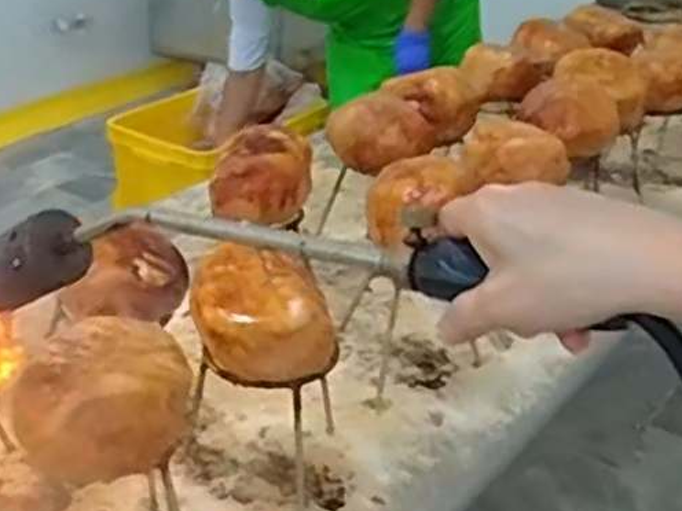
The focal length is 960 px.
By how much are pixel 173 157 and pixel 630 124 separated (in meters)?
1.086

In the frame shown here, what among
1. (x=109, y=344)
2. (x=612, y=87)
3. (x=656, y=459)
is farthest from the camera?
(x=656, y=459)

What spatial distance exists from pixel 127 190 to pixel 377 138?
3.895ft

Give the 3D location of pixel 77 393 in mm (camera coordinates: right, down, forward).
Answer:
(-182, 95, 656)

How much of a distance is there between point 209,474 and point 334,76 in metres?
1.864

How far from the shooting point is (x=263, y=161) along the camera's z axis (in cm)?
102.5

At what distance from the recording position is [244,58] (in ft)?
8.741

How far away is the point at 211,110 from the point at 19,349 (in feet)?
7.003

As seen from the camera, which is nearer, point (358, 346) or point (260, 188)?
point (260, 188)

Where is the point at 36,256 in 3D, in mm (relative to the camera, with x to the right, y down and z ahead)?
(-202, 0, 631)

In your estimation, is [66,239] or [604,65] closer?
[66,239]

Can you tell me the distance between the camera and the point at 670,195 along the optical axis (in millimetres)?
1660

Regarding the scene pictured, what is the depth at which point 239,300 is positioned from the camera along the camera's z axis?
2.695 ft

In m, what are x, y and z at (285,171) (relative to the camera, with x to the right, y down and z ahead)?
(-0.062, -0.092, 1.047)

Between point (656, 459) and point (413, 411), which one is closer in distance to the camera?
point (413, 411)

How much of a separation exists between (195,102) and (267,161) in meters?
1.858

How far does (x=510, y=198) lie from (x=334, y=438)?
63.6 centimetres

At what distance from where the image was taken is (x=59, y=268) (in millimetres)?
638

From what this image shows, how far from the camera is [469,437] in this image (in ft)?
3.379

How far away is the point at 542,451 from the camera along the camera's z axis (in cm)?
222.5

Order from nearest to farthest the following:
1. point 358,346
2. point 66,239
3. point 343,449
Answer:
point 66,239 → point 343,449 → point 358,346

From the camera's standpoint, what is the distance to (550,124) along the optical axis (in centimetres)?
132.5

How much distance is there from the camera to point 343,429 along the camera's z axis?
99.9cm
